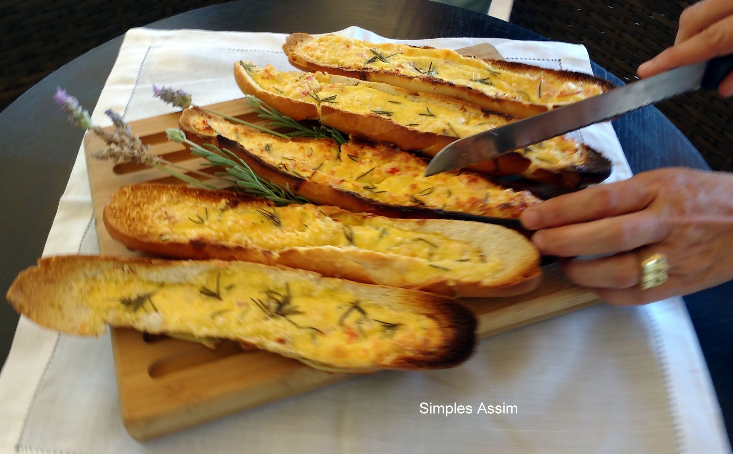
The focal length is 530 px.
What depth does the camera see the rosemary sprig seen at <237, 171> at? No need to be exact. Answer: 38 cm.
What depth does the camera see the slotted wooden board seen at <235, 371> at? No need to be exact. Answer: 30 cm.
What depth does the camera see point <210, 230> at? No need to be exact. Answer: 35 cm.
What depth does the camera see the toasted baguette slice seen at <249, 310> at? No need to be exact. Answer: 30 cm.
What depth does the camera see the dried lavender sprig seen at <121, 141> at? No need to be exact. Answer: 37 cm.
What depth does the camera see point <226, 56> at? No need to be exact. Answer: 53 cm.
